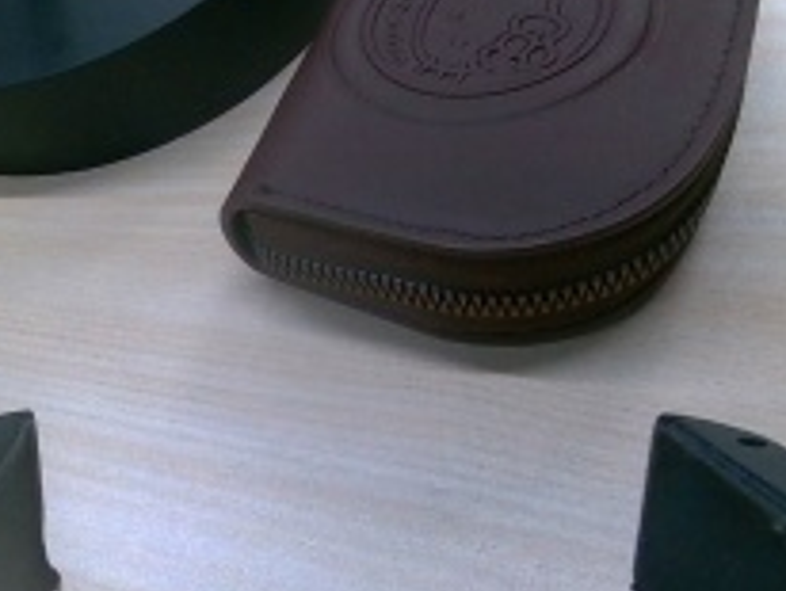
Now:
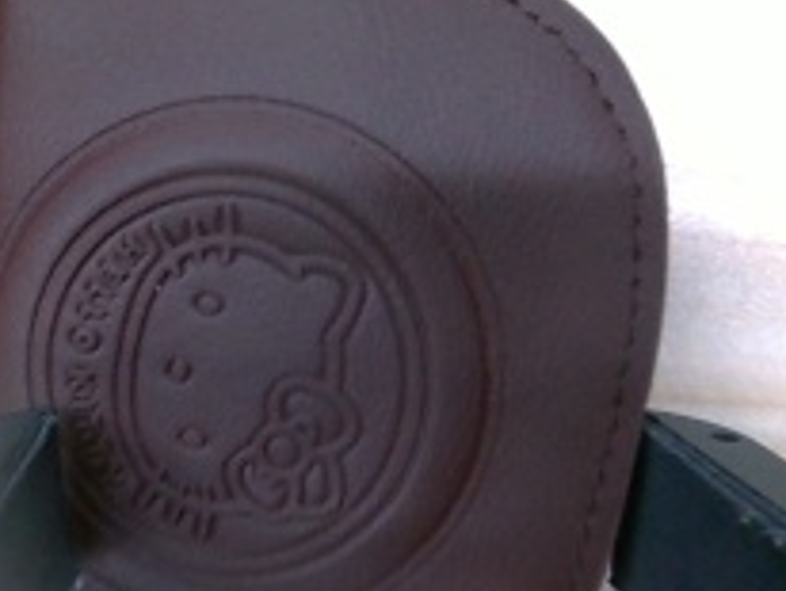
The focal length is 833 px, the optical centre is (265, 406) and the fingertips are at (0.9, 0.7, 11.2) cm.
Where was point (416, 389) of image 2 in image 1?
[607, 8]
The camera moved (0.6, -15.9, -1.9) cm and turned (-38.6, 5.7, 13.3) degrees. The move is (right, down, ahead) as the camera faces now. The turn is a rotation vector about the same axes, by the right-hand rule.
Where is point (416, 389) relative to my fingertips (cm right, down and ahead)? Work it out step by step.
In image 1: (607, 8)
Lens distortion: small
Without the rotation = (607, 8) rotated by (38.6, -5.7, -13.3) degrees = (516, -1430)
Disparity in y = -1430 - 389 = -1819 px
Pixels from centre = -1430 - 406 = -1836 px
Depth = (focal length * move down - pixels from centre * move ahead) / disparity = (833 * (-15.9) - (-1836) * (-1.9)) / (-1819) = (-13244.7 - 3488.4) / (-1819) = -16733.1 / (-1819) = 9.2 cm
Right of the camera = (x - centre x) * depth / focal length = (416 - 265) * 9.2 / 833 = 1.7 cm
Down from the camera = (y - centre y) * depth / focal length = (389 - 406) * 9.2 / 833 = -0.2 cm
Offset = (right, down, depth) - fingertips = (1.7, -0.2, 9.2) - (0.9, 0.7, 11.2) = (0.8, -0.9, -2.0) cm
Between the fingers? maybe
